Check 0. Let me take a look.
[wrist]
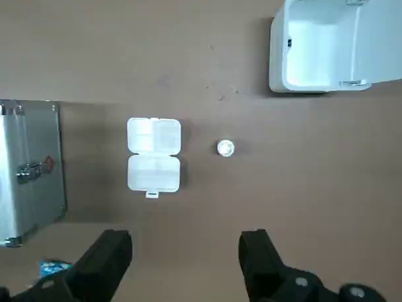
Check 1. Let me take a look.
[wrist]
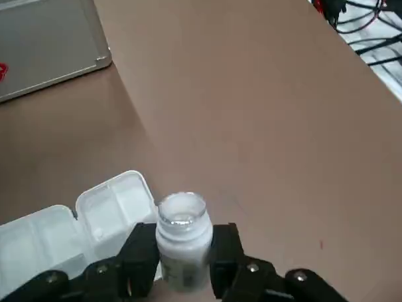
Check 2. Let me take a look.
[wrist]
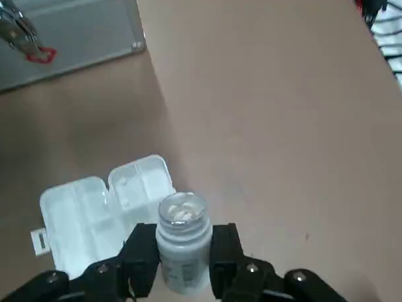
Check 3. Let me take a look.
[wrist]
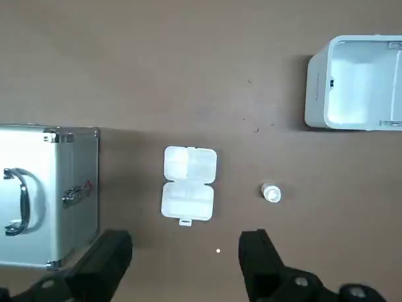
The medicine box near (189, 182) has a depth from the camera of 55 centimetres.
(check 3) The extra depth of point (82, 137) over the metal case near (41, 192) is 7 centimetres.
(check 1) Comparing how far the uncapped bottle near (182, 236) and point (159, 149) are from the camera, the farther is point (159, 149).
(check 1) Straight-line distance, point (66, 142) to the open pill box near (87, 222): 10 centimetres.
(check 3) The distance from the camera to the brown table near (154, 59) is 54 centimetres.
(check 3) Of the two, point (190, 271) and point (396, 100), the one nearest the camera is point (396, 100).
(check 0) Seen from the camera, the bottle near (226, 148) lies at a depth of 51 centimetres.
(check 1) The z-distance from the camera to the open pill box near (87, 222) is 26 centimetres.
